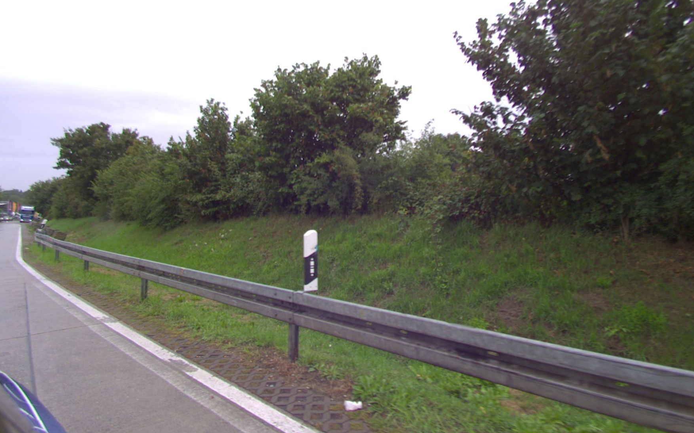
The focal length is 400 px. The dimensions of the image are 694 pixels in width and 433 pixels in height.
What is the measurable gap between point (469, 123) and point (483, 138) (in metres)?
1.23

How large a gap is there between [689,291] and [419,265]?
3463 millimetres

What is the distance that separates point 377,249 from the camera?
25.1 feet

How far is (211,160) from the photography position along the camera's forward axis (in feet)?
44.2

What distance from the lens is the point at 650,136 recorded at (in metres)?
5.17

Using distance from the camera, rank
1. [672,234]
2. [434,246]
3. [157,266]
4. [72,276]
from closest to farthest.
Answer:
[672,234] → [434,246] → [72,276] → [157,266]

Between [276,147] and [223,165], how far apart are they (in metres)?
4.55

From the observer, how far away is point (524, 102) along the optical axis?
5.91m

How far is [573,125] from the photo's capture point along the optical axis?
21.6 ft

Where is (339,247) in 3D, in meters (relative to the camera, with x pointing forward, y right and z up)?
(8.28, -0.16, -0.62)

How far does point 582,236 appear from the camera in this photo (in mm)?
5869

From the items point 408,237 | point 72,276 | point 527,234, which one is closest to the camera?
point 527,234

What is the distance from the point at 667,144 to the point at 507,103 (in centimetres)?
238

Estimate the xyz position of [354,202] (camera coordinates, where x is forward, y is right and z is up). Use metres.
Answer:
(9.85, 0.19, 0.35)

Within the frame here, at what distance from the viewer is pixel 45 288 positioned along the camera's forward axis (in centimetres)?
779

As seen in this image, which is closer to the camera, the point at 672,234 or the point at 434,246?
the point at 672,234

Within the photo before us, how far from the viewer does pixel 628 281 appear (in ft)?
16.3

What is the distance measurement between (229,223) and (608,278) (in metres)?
10.7

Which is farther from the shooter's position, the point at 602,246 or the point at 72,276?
the point at 72,276

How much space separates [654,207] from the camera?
515 centimetres

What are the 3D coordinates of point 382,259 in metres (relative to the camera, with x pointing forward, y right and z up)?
(7.39, 0.65, -0.78)

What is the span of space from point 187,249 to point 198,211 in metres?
2.11

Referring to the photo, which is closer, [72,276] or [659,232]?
[659,232]
